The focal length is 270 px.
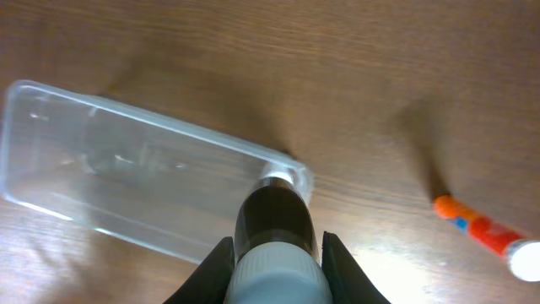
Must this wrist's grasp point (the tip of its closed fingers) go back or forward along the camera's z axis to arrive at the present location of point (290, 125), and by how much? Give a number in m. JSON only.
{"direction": "forward", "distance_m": 0.259}

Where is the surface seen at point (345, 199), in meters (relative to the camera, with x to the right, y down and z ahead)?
(0.104, 0.065, 0.364)

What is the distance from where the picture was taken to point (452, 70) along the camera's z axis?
0.33m

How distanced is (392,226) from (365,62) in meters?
0.22

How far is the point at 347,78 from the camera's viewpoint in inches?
13.39

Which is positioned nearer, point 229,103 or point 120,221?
point 229,103

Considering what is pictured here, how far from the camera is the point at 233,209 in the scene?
1.242ft

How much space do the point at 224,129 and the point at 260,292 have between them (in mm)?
307

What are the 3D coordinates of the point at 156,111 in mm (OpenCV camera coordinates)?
(-148, -52, 365)

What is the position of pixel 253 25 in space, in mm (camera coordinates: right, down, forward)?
(-17, -156, 339)

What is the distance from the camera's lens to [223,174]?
37.1 centimetres

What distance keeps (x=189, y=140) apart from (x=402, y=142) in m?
0.28

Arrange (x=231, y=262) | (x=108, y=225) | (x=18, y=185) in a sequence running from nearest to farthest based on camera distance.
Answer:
1. (x=231, y=262)
2. (x=18, y=185)
3. (x=108, y=225)

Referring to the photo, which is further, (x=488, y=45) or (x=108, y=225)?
(x=108, y=225)

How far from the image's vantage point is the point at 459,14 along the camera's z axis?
1.053 ft

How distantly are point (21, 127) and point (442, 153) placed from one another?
49.5 centimetres

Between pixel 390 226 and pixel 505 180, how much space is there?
154 mm

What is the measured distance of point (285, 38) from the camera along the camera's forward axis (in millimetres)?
339

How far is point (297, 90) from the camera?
0.35m

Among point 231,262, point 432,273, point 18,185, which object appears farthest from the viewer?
point 432,273

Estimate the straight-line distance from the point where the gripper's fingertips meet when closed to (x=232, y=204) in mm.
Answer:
289

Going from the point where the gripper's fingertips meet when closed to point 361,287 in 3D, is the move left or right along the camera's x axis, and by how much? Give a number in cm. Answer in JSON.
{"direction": "right", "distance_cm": 2.2}

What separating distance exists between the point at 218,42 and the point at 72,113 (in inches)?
8.85

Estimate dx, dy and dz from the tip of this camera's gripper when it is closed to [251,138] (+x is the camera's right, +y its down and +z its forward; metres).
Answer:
(-0.020, -0.052, 0.266)

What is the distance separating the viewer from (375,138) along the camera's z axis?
349mm

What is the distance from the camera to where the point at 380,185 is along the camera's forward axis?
1.174 ft

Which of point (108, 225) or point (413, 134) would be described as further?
point (108, 225)
